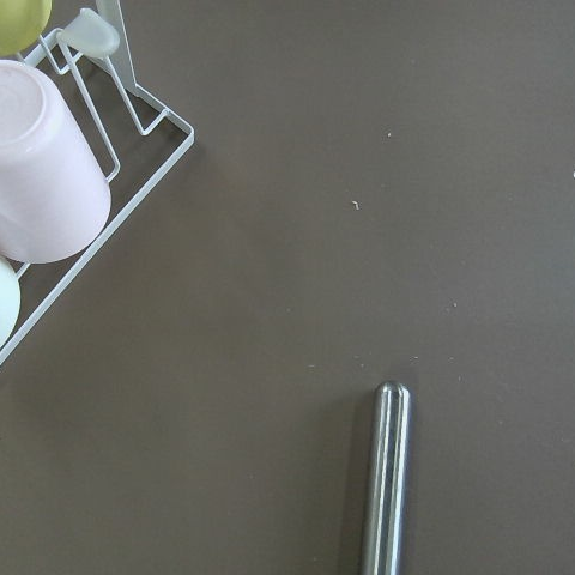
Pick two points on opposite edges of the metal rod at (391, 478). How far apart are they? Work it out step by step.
Real size ≈ 2.4 cm
Endpoints: (369, 477), (406, 480)
Size in the image = sqrt((406 - 369)^2 + (480 - 477)^2) = 37 px
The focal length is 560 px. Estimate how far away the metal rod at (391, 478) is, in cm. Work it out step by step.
Depth = focal length * real size / size in the image = 560 * 2.4 / 37 = 36.3 cm
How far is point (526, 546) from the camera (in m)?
0.37
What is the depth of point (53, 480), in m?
0.36
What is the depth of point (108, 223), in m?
0.40
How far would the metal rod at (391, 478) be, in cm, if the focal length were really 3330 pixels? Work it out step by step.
Depth = focal length * real size / size in the image = 3330 * 2.4 / 37 = 216.0 cm
